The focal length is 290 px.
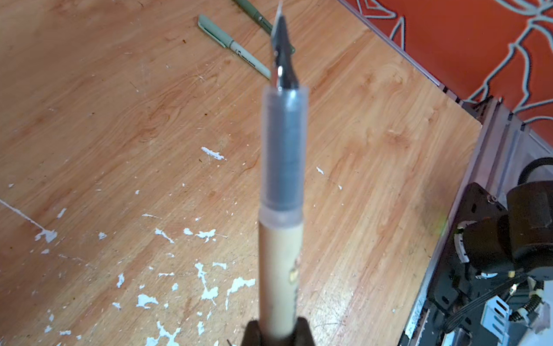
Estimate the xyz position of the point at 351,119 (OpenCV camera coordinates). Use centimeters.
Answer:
(11.2, -7.5, 43.6)

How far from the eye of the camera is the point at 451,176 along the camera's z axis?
0.454m

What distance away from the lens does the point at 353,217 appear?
376 mm

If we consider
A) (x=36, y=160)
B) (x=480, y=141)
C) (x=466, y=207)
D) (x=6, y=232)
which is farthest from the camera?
(x=480, y=141)

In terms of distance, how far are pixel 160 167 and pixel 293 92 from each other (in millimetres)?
296

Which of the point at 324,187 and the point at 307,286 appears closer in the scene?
the point at 307,286

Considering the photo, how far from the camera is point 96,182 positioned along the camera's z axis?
300mm

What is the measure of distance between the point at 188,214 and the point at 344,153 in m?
0.222

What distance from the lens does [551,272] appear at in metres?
0.296

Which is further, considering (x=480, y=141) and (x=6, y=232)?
(x=480, y=141)

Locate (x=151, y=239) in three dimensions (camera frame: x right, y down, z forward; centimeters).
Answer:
(-12.7, 6.3, 29.6)

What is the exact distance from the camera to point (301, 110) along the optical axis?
0.209 feet

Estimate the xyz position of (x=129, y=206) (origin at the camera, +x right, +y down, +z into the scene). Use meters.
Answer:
(-0.153, 0.032, 0.302)

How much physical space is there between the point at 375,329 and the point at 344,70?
13.58 inches

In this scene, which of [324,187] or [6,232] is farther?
[324,187]

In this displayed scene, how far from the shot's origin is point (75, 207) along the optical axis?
0.287 meters

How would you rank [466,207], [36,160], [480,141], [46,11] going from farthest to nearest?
1. [480,141]
2. [466,207]
3. [46,11]
4. [36,160]

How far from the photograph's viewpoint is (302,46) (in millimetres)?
459

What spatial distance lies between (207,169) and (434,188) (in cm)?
32.8

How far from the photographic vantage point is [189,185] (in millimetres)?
328

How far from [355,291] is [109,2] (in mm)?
464

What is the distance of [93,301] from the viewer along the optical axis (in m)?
0.264

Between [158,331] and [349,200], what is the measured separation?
25.5cm
